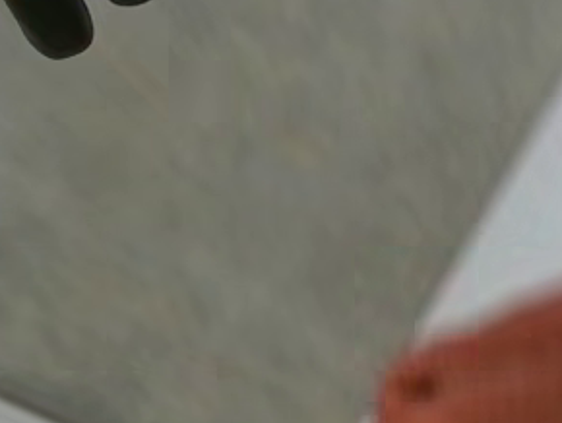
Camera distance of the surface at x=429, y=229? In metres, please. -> 0.576
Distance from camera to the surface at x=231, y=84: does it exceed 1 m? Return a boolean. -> False
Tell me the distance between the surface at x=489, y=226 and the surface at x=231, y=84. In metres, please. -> 0.217
